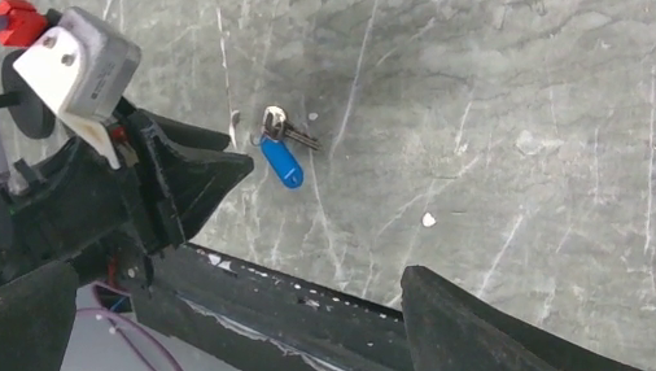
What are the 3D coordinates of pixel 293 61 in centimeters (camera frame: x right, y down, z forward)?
(-2.5, -8.6, 39.5)

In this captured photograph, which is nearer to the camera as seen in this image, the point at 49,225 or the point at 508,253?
the point at 49,225

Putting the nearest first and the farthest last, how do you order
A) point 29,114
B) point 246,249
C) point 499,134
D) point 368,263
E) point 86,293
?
1. point 499,134
2. point 368,263
3. point 246,249
4. point 29,114
5. point 86,293

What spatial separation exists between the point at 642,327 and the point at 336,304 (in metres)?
0.203

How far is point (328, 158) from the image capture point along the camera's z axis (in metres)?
0.400

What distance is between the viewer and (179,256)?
1.817ft

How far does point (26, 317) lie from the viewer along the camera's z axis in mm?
109

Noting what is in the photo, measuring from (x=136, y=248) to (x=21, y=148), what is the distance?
288 millimetres

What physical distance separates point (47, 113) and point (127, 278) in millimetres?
218

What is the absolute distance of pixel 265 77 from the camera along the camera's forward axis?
415 millimetres

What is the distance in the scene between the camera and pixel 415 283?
13.7cm

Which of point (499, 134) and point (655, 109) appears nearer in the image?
point (655, 109)

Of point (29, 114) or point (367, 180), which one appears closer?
point (367, 180)

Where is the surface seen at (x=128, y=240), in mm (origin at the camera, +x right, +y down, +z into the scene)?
(-219, 60, 595)

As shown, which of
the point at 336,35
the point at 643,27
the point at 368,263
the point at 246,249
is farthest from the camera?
the point at 246,249

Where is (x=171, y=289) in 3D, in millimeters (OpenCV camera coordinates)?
(-167, 111, 580)

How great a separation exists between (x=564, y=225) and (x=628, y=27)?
0.335 feet

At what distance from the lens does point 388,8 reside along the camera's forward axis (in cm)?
34.0

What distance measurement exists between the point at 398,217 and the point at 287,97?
11.7cm

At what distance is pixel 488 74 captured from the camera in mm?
316

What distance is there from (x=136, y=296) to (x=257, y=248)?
228 millimetres

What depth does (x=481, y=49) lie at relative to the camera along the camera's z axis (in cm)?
31.4

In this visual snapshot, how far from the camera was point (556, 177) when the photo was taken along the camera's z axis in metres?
0.309
